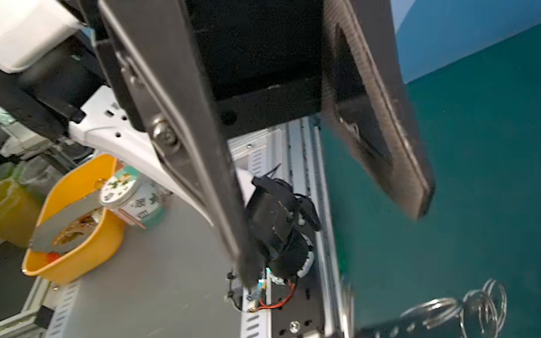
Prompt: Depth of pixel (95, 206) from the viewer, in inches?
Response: It's about 34.1 in away.

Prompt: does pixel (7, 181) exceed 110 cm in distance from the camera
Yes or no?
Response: yes

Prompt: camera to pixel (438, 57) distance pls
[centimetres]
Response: The depth is 67.0 cm.

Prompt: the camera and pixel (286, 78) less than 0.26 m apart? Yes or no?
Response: yes

